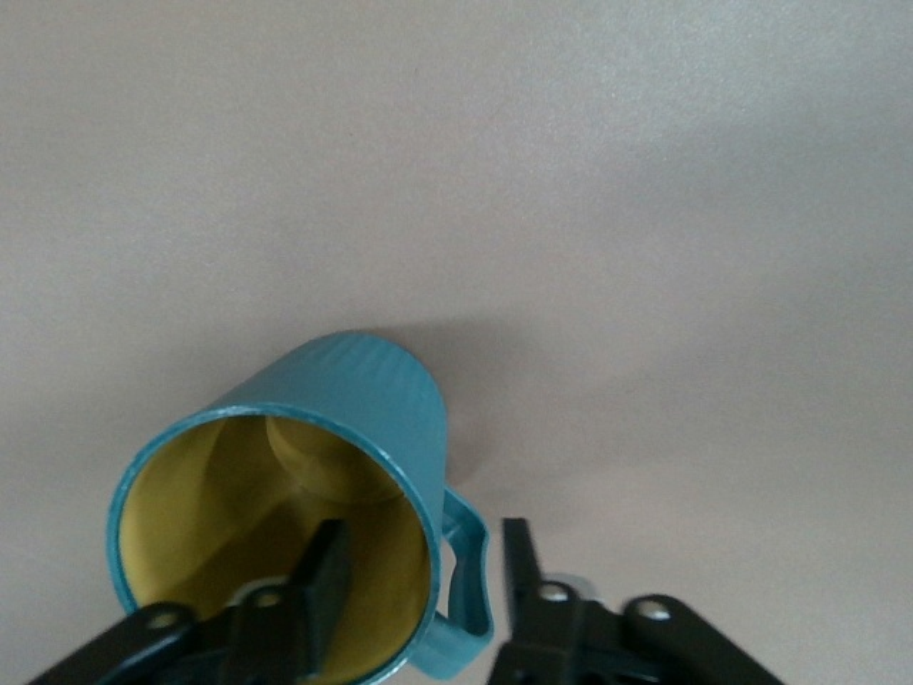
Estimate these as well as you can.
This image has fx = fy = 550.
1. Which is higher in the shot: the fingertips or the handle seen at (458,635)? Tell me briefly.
The fingertips are higher in the shot.
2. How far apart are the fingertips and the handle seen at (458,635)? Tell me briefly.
Measured at the fingertips, my distance to the handle seen at (458,635) is 1 inch.
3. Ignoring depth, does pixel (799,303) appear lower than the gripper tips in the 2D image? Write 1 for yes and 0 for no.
0.
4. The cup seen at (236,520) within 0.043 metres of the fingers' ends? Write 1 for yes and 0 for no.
0
